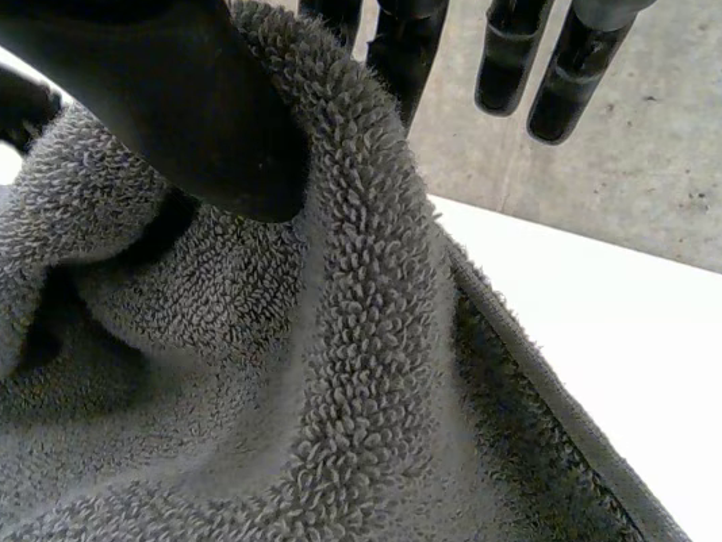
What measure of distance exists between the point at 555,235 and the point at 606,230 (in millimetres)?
59

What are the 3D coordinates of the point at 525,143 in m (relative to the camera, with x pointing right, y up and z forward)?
(0.203, 0.158, 0.663)

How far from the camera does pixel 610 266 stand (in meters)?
0.580

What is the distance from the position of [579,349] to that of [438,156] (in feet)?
1.223

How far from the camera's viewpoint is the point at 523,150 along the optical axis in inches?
26.24

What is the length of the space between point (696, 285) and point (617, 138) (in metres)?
0.181

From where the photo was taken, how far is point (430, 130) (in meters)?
0.724

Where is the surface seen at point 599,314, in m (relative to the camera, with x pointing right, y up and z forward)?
(0.214, -0.039, 0.488)

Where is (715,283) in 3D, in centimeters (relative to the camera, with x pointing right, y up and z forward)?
(36.7, -1.2, 56.3)

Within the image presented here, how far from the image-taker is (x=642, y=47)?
0.570 m

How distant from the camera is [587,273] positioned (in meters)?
0.561

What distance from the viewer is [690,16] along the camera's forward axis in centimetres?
54.1

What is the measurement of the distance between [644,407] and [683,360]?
0.263 ft

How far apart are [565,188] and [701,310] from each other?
21.1 cm

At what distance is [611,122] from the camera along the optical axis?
0.605 m

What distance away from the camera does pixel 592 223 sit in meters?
0.647

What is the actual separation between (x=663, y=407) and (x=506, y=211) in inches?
14.18

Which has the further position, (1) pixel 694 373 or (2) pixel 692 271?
(2) pixel 692 271

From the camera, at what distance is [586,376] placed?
1.328 ft
